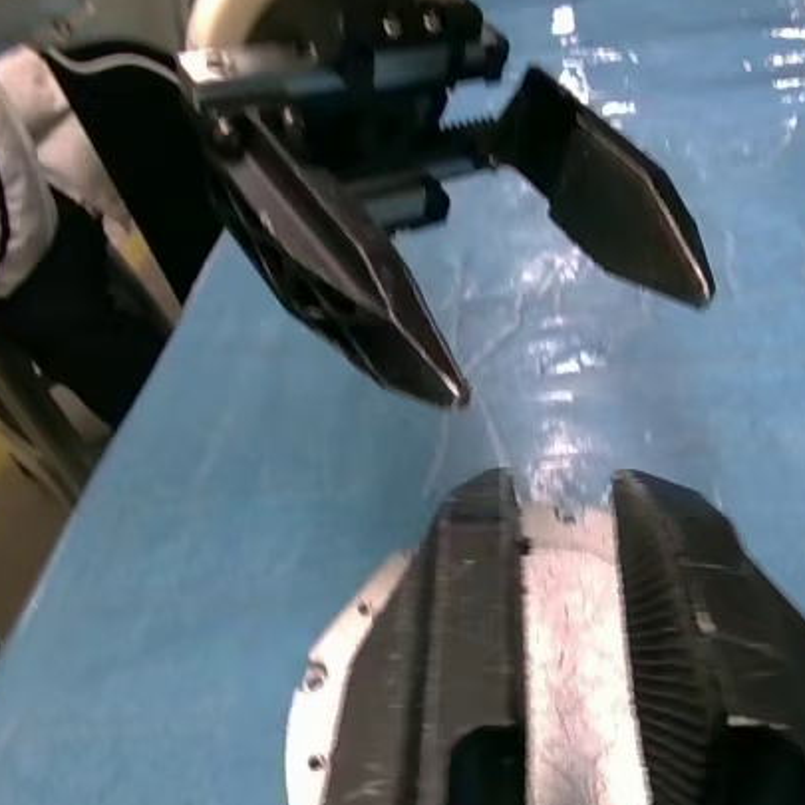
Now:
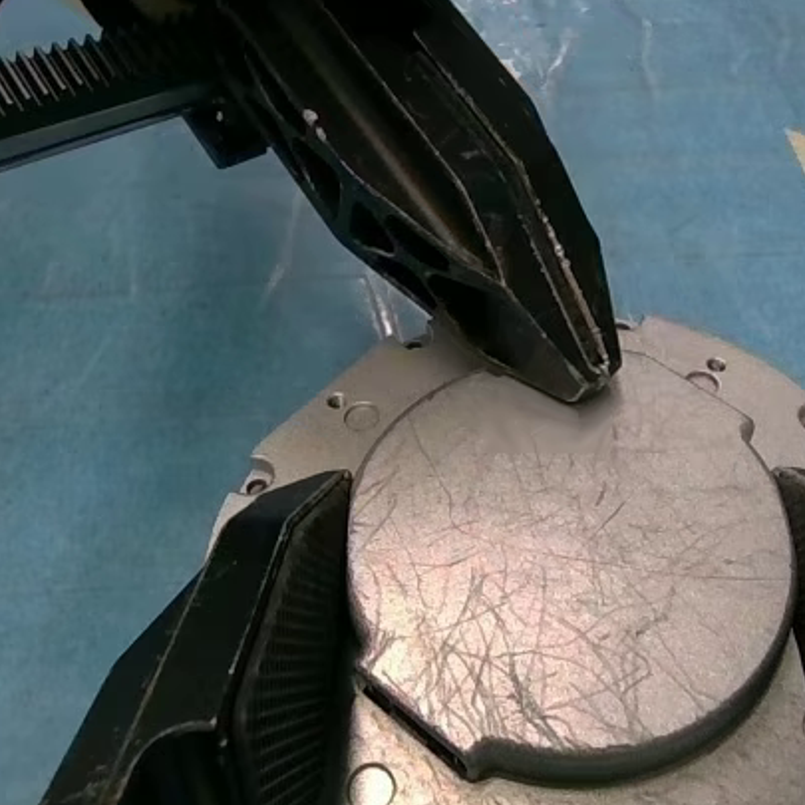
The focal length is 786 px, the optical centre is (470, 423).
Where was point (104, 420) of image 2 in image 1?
[312, 592]
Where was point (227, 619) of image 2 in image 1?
on the gripper
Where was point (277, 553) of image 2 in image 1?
on the gripper
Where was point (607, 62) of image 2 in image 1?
hidden
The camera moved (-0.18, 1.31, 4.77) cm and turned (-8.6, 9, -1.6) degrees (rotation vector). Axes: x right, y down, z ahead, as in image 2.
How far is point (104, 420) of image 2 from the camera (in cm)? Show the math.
In image 1: (312, 592)
Lens distortion: small
Without the rotation = (312, 592) rotated by (8.6, -9, 1.6) degrees = (180, 470)
Shift in x = 180 - 104 = 76 px
Pixels from centre = 180 - 470 = -290 px
Depth = (focal length * move right - pixels from centre * move ahead) / shift = (786 * (-0.18) - (-290) * 4.77) / 76 = (-141.48 - (-1383.3)) / 76 = 1241.82 / 76 = 16.3 cm
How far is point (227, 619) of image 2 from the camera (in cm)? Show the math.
In image 1: it moves with the camera, so can't triangulate
Depth by eye ~ 6.8 cm
